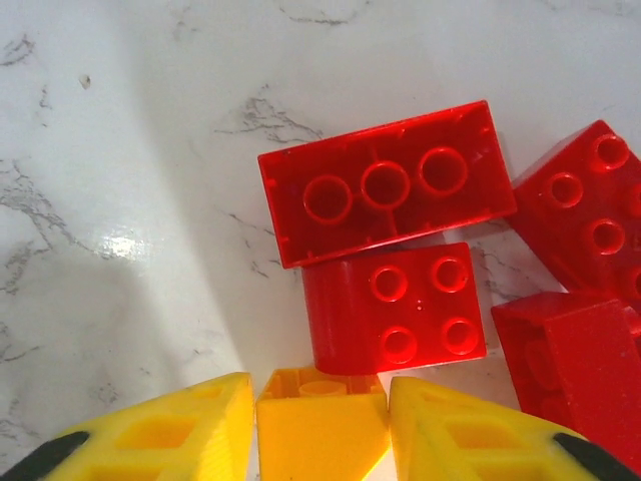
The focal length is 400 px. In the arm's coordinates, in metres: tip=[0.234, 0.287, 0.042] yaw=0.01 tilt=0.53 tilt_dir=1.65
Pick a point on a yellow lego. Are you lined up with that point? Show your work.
Yellow lego: at (324, 428)
Where the gripper would land: (322, 395)
Gap right in the image ≈ 0.000 m
Gap up in the image ≈ -0.007 m
Image right, in the arm's axes = (cos(yaw), sin(yaw)) = (cos(0.01), sin(0.01)) = (1.000, 0.010)
Image up, in the arm's axes = (-sin(yaw), cos(yaw)) = (-0.010, 1.000)
Move = gap right · image right + gap up · image up = 0.000 · (1.000, 0.010) + (-0.007) · (-0.010, 1.000) = (0.000, -0.007) m
Target = tip + move = (0.234, 0.287) + (0.000, -0.007) = (0.234, 0.280) m
Distance to move = √(0.000² + (-0.007)²) = 0.007 m
Lined up (within 0.02 m)? 0.007 < 0.02, so yes
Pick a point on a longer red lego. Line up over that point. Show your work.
Longer red lego: at (395, 182)
Where the gripper would land: (322, 395)
Gap right in the image ≈ 0.020 m
Gap up in the image ≈ 0.054 m
Image right, in the arm's axes = (cos(yaw), sin(yaw)) = (cos(0.01), sin(0.01)) = (1.000, 0.010)
Image up, in the arm's axes = (-sin(yaw), cos(yaw)) = (-0.010, 1.000)
Move = gap right · image right + gap up · image up = 0.020 · (1.000, 0.010) + 0.054 · (-0.010, 1.000) = (0.019, 0.054) m
Target = tip + move = (0.234, 0.287) + (0.019, 0.054) = (0.253, 0.341) m
Distance to move = √(0.019² + 0.054²) = 0.057 m
Lined up already (within 0.02 m)? 0.057 ≥ 0.02, so no
